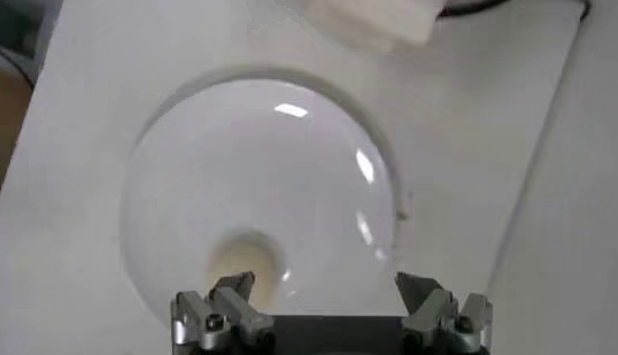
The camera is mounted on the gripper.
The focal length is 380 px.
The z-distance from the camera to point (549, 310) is 408 mm.
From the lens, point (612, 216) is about 377 mm away.
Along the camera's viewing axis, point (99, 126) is 416 mm out.
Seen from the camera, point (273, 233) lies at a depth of 447 mm.
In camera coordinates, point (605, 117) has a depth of 426 mm.
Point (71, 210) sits 414 mm from the camera.
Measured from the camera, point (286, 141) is 438 mm away.
